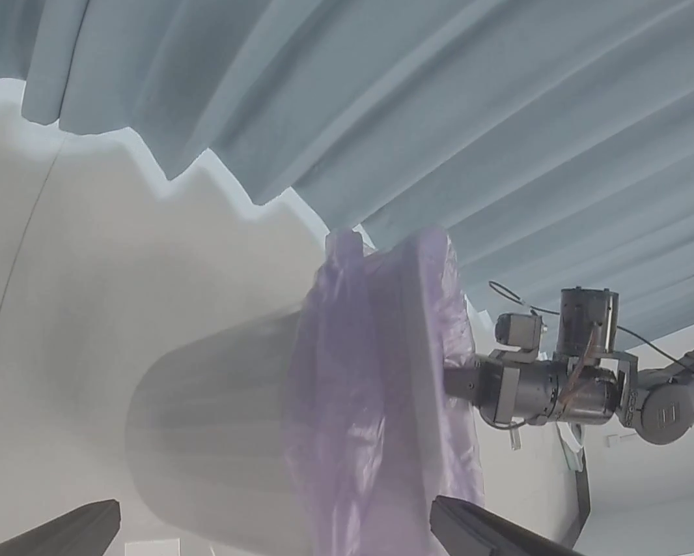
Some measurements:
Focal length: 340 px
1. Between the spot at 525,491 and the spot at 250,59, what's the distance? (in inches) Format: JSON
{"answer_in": 67.4}
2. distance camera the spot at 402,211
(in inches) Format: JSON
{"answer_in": 32.4}
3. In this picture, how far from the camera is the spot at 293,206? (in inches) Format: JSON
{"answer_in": 30.5}
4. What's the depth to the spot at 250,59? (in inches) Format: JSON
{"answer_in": 16.1}
